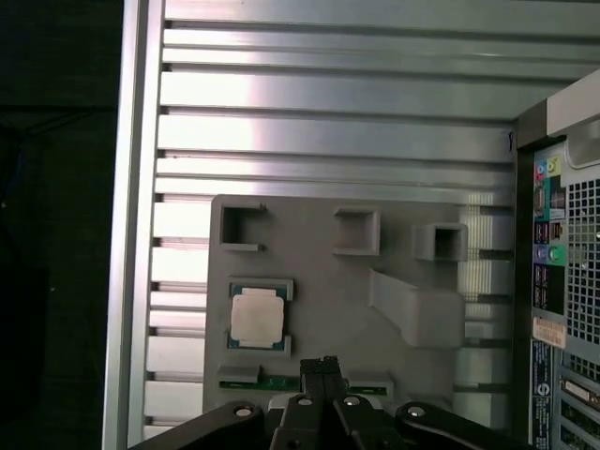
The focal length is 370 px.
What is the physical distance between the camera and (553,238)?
0.952ft

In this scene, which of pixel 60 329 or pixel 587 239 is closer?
pixel 587 239

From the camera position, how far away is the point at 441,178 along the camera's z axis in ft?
1.100

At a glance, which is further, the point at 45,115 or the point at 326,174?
the point at 45,115

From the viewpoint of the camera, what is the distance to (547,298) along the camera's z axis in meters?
0.294

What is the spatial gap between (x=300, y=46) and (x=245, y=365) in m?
0.290

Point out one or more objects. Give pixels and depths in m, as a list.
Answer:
- grey tray [320,272]: 0.326 m

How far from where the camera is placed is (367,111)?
0.336 meters

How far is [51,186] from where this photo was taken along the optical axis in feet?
3.794

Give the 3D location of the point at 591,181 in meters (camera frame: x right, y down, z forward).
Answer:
(0.202, -0.033, 0.254)

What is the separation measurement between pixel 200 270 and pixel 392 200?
0.183 meters

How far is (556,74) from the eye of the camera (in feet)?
1.103

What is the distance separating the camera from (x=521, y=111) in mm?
336

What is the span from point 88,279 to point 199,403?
1000 millimetres

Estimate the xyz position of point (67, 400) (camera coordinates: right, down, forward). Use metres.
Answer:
(-0.719, 0.535, 1.145)

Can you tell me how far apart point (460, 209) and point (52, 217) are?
1.230 m

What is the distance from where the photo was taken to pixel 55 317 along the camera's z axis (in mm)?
1149

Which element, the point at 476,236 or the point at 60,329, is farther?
the point at 60,329
